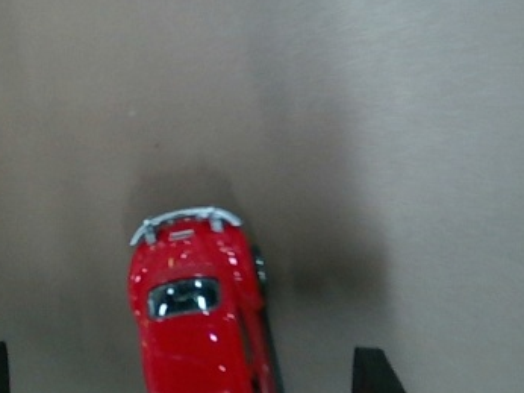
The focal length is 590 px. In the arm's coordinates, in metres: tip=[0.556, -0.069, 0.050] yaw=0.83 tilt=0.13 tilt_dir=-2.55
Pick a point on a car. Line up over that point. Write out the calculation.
Car: pixel (199, 281)
Spot straight below the gripper: (191, 348)
Error right in the image ≈ 0.001 m
Error up in the image ≈ 0.018 m
Image right, in the arm's axes = (cos(yaw), sin(yaw)) = (cos(0.83), sin(0.83)) = (0.675, 0.738)
Image up, in the arm's axes = (-sin(yaw), cos(yaw)) = (-0.738, 0.675)
Move = error right × image right + error up × image up = 0.001 × (0.675, 0.738) + 0.018 × (-0.738, 0.675) = (-0.013, 0.013) m
Goal = tip + move = (0.556, -0.069) + (-0.013, 0.013) = (0.543, -0.056) m
Length of the move = √((-0.013)² + 0.013²) = 0.018 m
Already lined up (within 0.02 m)? 0.018 < 0.02, so yes
